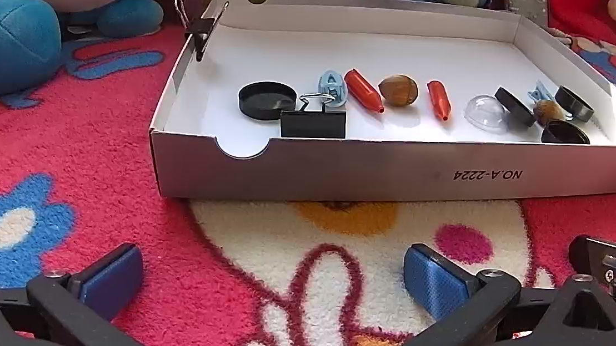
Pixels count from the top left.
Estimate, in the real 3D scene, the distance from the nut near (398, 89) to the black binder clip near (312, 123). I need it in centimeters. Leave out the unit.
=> 6.9
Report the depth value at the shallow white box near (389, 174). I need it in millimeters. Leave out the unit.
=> 172
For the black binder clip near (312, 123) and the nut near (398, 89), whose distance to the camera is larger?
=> nut
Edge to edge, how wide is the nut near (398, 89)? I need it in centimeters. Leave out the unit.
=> 2.4
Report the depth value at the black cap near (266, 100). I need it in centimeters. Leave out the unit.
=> 24.9
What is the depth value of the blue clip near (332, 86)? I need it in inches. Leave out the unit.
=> 9.6
